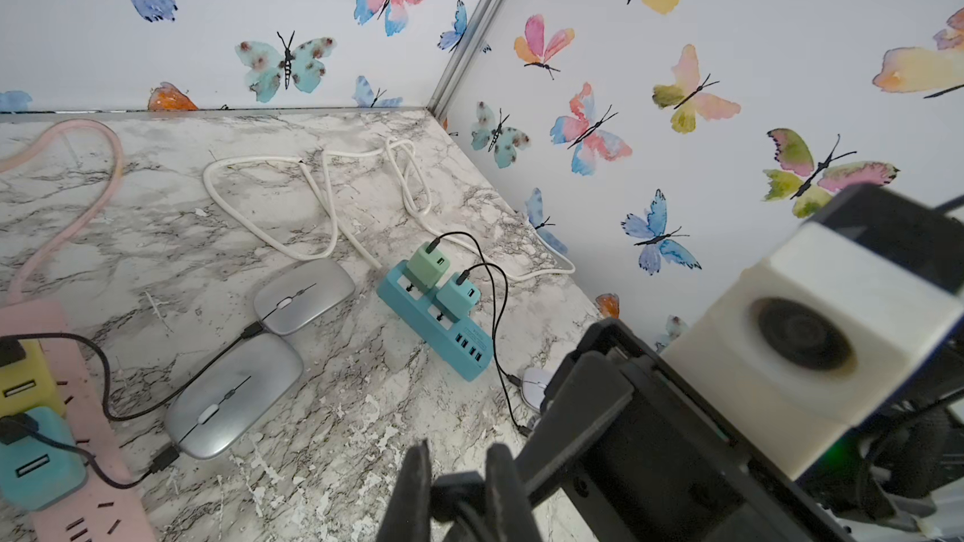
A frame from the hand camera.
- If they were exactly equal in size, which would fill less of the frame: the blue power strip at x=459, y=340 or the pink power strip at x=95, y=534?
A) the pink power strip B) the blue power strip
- B)
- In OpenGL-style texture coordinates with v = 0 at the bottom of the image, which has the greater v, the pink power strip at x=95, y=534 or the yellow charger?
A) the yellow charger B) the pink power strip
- A)
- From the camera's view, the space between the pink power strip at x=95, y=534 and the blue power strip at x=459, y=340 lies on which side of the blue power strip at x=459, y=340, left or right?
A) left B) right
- A)
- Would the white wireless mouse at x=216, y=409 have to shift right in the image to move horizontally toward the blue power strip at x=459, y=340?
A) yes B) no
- A)
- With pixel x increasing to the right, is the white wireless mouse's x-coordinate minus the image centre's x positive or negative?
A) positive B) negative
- B)
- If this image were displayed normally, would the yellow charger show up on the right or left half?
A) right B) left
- B)
